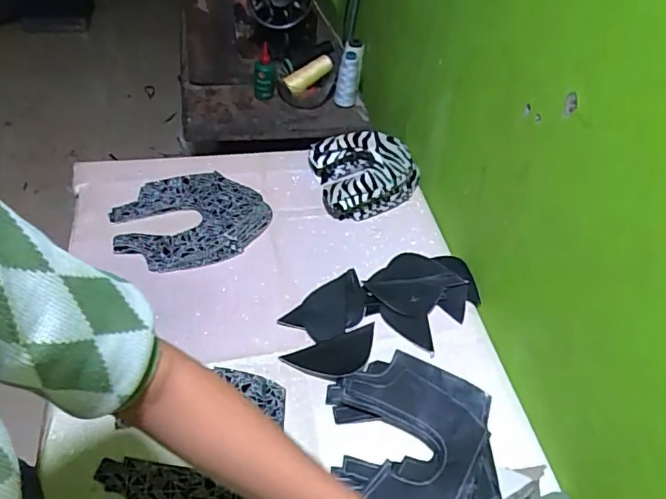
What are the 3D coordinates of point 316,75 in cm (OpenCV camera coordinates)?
(-3.6, -37.6, 111.0)

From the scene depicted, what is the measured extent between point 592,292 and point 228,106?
81.7 cm

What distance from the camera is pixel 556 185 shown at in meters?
0.620

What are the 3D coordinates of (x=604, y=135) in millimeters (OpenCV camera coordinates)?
(265, -111, 520)

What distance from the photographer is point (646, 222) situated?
494 millimetres

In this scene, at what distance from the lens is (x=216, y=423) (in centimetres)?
35.6

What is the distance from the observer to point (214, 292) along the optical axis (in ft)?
2.502

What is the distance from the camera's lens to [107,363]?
310mm

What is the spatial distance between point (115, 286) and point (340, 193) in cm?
59.7

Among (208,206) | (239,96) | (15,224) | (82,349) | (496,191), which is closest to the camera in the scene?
(15,224)

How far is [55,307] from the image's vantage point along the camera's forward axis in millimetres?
274

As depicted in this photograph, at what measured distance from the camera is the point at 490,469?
61.5 centimetres

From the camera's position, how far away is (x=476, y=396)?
664 mm

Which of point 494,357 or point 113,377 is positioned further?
point 494,357

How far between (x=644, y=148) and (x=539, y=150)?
160 mm

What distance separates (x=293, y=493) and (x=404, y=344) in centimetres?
40.4

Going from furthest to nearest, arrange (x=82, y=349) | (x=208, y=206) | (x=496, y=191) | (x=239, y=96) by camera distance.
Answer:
(x=239, y=96), (x=208, y=206), (x=496, y=191), (x=82, y=349)

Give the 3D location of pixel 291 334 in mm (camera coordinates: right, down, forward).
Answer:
(-59, 121, 736)

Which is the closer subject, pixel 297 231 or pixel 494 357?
pixel 494 357

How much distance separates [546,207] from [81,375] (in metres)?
0.549

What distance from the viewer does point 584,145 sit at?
55.3cm

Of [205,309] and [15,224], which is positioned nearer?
[15,224]

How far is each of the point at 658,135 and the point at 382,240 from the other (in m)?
0.467
